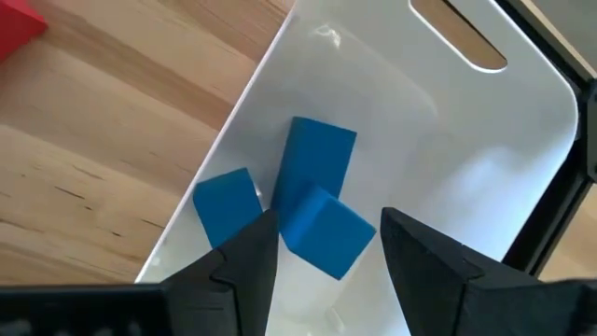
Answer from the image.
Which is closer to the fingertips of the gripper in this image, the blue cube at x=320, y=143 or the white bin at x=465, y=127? The blue cube
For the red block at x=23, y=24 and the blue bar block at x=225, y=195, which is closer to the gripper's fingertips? The blue bar block
